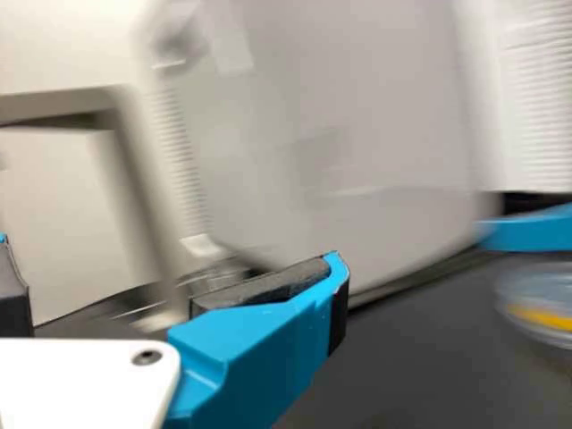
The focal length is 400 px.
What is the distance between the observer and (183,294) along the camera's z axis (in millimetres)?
373

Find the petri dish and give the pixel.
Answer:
(535, 307)
